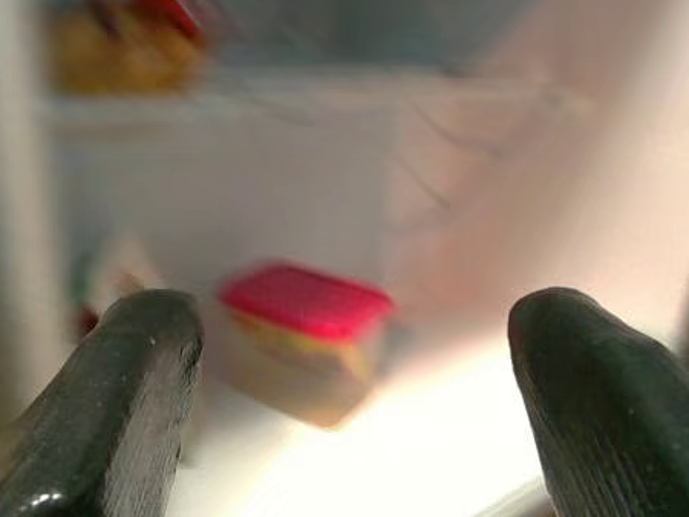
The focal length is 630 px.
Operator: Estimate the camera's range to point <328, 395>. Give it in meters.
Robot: Looks like 0.347m.
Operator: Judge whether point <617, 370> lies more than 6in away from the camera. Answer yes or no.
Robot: no
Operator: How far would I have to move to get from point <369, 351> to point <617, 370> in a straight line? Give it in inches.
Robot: Estimated: 11.3in.
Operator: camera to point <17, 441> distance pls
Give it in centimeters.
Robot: Approximately 6.0cm.
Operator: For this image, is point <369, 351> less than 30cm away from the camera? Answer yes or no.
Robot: no
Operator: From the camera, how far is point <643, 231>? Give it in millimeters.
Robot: Close to 386mm.
